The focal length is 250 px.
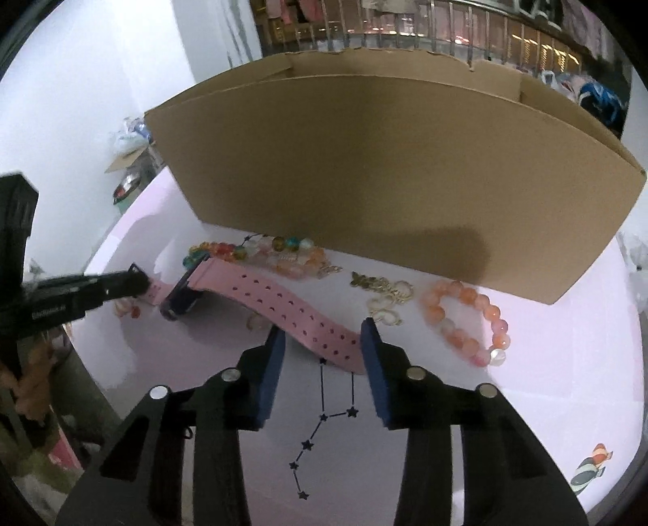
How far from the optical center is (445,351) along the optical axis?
4.62 inches

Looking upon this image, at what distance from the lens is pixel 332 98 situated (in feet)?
0.257

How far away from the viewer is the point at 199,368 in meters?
0.131

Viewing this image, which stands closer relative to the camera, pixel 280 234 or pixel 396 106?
pixel 396 106

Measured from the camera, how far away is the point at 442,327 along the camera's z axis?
125mm

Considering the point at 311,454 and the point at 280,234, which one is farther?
the point at 280,234

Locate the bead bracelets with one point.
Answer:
[466, 320]

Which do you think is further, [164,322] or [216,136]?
[164,322]

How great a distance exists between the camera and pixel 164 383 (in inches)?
4.98

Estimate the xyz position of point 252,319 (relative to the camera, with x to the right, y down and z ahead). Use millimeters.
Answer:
(-42, 31, 147)

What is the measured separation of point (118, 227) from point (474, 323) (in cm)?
39.3

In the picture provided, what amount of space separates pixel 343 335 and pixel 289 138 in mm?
99

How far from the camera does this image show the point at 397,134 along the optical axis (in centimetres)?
8.2

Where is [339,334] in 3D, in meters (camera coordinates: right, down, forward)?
(0.009, 0.033, 0.122)

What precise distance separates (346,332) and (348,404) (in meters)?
0.038

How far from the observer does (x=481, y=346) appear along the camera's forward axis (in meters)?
0.113

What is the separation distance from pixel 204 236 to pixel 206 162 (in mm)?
78

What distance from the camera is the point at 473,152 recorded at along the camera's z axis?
7.3 centimetres
